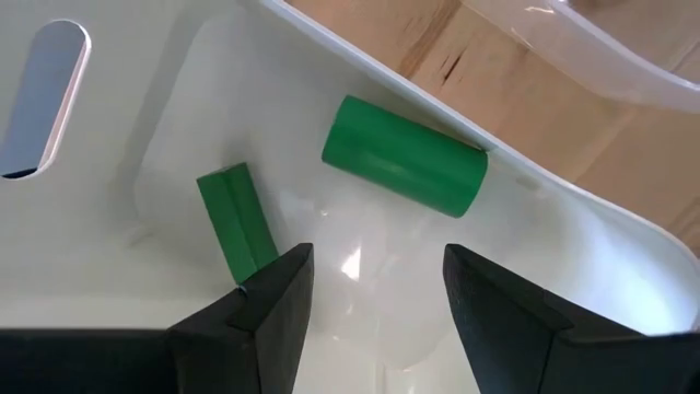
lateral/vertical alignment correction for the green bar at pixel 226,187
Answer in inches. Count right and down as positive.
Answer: (-2.5, -0.3)
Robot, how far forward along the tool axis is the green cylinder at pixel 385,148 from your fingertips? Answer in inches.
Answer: 1.5
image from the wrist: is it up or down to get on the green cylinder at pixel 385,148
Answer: up
